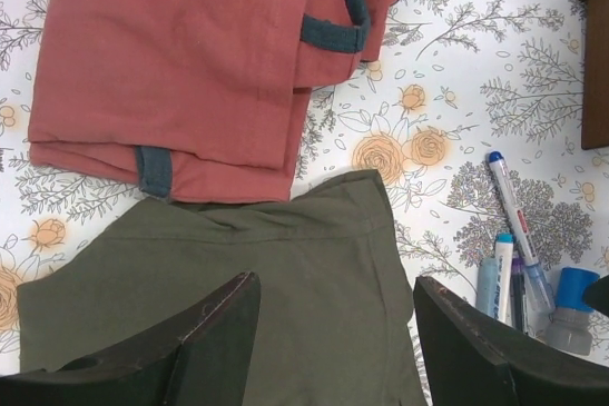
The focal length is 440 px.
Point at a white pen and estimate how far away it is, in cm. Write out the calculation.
Pixel: (540, 286)
Edge pixels: (496, 152), (547, 312)
Size in the image = sqrt((547 - 496)**2 + (312 - 152)**2) = 168 px
Actual size ~ 13.5 cm
Depth = focal length * actual size / size in the image = 440 * 13.5 / 168 = 35.4 cm
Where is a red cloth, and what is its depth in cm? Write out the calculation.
Pixel: (182, 58)
Edge pixels: (36, 81), (340, 81)
Size in the image = 340 - 36 = 304 px
Actual size ~ 18.6 cm
Depth = focal length * actual size / size in the image = 440 * 18.6 / 304 = 26.9 cm
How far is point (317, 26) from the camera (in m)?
0.276
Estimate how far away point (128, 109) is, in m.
0.269
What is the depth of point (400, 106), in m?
0.329
